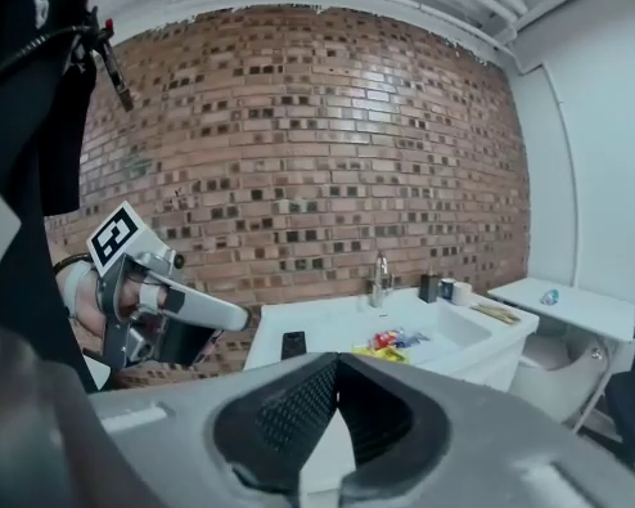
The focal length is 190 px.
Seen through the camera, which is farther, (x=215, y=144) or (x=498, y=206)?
(x=498, y=206)

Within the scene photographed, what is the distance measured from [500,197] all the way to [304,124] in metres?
1.265

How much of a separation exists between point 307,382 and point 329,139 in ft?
2.942

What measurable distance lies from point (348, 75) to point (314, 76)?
17.2 cm

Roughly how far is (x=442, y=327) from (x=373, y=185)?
0.715m

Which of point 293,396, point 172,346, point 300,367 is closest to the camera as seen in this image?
point 293,396

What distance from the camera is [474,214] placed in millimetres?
906

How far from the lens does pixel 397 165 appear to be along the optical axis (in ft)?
2.706

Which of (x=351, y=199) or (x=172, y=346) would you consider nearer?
(x=172, y=346)

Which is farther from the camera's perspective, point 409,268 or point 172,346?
point 409,268

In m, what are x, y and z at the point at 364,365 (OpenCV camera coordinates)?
(0.023, 0.057, 0.089)

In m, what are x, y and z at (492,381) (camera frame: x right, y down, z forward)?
(0.652, 0.491, 0.483)

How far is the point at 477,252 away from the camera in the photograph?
93.9cm

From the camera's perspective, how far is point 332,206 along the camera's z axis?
82.0 centimetres

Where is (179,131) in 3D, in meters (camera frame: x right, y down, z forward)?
(-0.625, -0.536, 0.700)

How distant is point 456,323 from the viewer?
0.663 metres

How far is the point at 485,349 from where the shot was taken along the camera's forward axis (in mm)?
409

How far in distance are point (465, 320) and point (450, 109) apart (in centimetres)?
113.8

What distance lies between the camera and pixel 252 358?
51.5 centimetres

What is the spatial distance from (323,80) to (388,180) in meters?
0.574

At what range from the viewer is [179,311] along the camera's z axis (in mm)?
151

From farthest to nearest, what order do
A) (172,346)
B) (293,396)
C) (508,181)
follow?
1. (508,181)
2. (172,346)
3. (293,396)

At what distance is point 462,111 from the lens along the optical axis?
821mm
